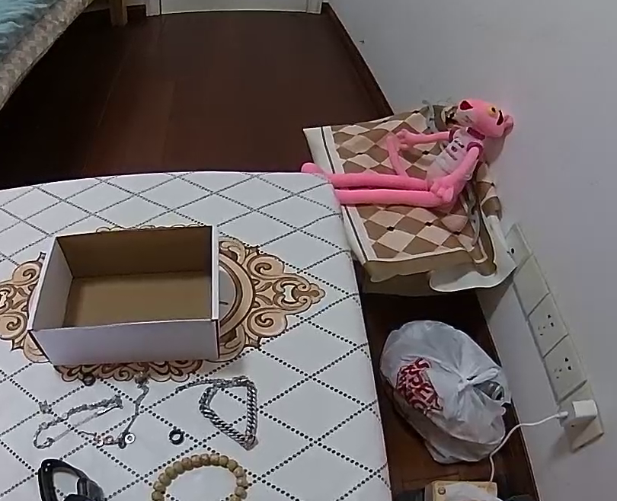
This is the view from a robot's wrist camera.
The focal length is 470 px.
As for the point at <283, 160> and the point at <221, 291>, the farther away is the point at <283, 160>.
As for the point at <155, 360> and the point at <34, 68>, the farther away is the point at <34, 68>.
As for the point at <4, 469> and the point at <534, 333>, the farther away is the point at <534, 333>.
